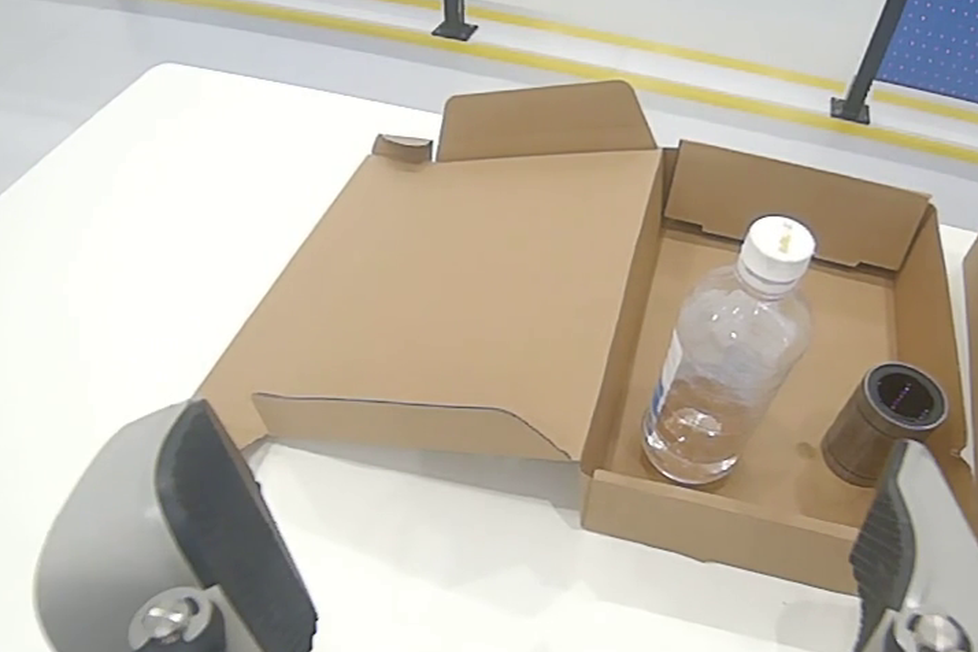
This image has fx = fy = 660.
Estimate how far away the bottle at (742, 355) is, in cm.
33.0
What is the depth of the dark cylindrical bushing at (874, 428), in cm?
40.2
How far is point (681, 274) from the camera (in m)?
0.533
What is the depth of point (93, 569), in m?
0.088
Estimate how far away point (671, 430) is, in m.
0.383
